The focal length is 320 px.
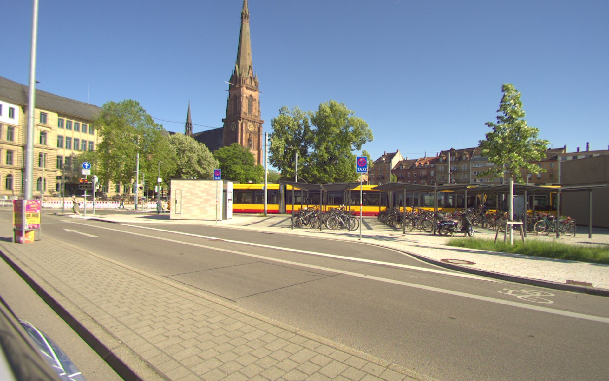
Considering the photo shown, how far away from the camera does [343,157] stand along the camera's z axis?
61075 millimetres

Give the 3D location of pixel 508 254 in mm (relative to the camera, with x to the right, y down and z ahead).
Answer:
(6359, 1922, 9637)

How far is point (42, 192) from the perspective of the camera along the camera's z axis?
54.7 m

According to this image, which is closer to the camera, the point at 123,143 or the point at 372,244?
the point at 372,244

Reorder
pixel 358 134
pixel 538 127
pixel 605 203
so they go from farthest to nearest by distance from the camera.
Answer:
pixel 358 134 → pixel 605 203 → pixel 538 127

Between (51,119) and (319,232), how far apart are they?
75.2 metres

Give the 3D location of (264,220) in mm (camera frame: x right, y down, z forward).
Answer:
(-2657, 2310, 24024)

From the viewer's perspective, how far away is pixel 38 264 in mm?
6418

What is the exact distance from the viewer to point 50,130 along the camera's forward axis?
2618 inches

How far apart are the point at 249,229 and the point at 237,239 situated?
379cm

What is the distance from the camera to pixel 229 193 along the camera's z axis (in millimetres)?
24299

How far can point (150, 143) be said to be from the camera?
62.3 metres

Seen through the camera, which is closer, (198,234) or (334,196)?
(198,234)

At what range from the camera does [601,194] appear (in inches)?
803

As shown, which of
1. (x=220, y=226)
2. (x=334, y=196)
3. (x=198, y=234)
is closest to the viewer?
(x=198, y=234)

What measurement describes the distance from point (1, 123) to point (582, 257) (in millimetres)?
82476

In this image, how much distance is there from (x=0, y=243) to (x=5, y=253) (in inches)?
97.0

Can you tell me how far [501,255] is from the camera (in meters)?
9.26

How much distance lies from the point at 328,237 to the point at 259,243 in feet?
10.0

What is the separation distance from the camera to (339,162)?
64.9 metres

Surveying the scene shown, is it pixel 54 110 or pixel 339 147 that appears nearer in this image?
pixel 339 147

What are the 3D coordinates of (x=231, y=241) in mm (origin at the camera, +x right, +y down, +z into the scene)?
(-2592, 1918, 12033)

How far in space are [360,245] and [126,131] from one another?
62612 mm
